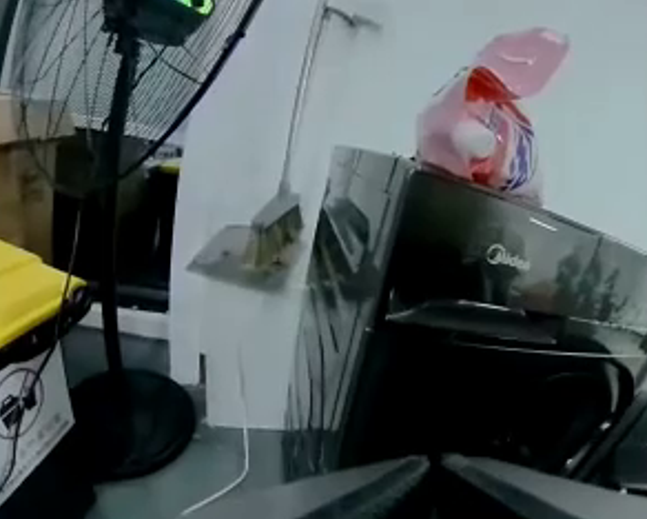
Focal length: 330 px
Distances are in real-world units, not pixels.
The direct distance between the point at (395, 143) and the point at (273, 398) works out to 81.5 centimetres.
The front-to-back separation from the point at (490, 260) back to the point at (120, 333) is 103.3 centimetres.
The distance between the lens and the point at (273, 398) is 95.5 centimetres.
Checking the point at (231, 393) against the point at (459, 225), the one with less depth is the point at (459, 225).
In this photo, of the point at (557, 258) and the point at (395, 143), the one closer to the camera is the point at (557, 258).
Between the point at (490, 260) and the point at (459, 225), the distance is 4.4 centimetres.
The distance of the point at (557, 258) from the point at (120, 333) is about 147.4 centimetres.
